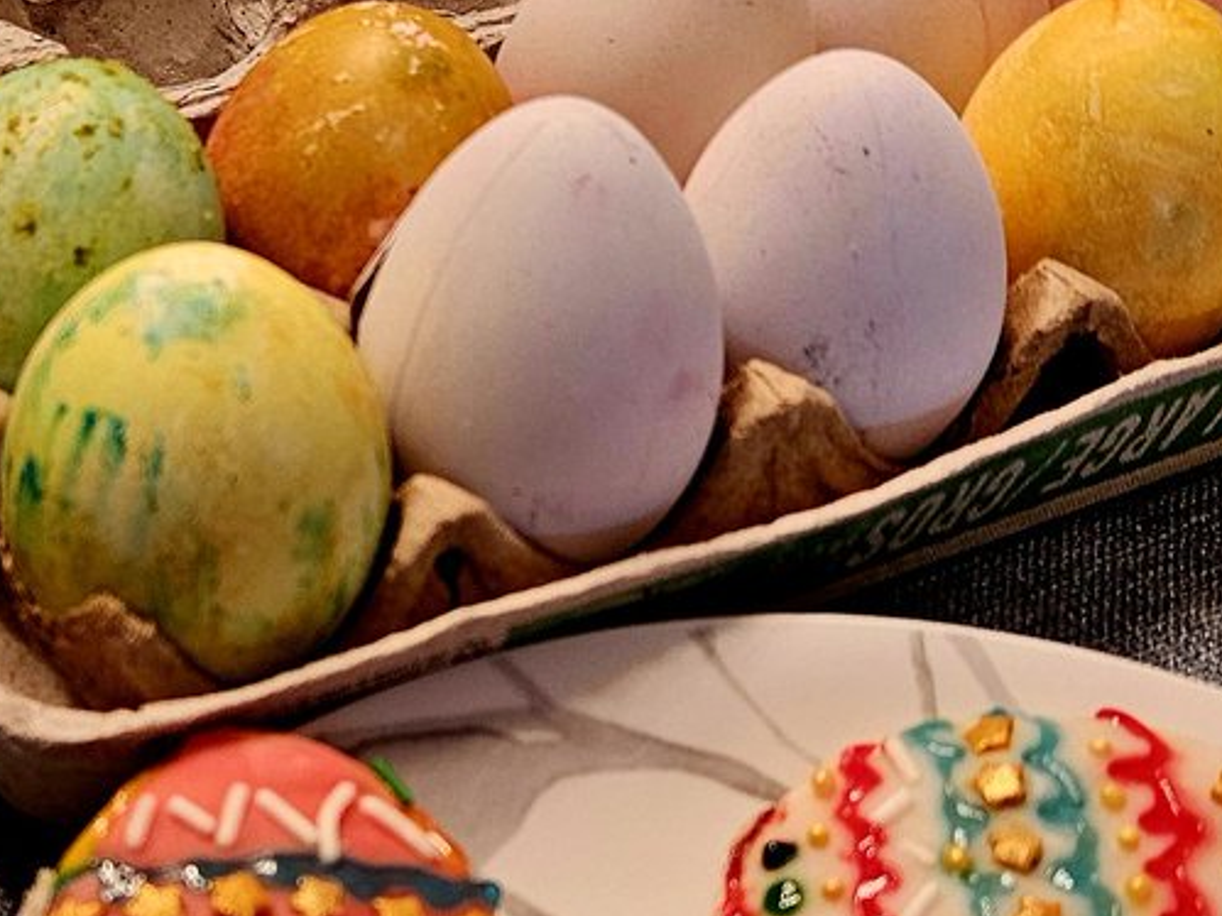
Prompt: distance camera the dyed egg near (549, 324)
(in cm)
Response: 42.8 centimetres

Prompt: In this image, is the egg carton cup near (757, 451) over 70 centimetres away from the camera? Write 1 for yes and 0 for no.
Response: 0

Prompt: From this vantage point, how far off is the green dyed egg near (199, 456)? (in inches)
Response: 16.2 inches

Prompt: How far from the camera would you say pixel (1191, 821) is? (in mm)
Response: 415 millimetres

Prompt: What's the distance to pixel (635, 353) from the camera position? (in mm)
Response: 431 millimetres

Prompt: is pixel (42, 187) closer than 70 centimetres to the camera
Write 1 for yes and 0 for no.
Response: 1

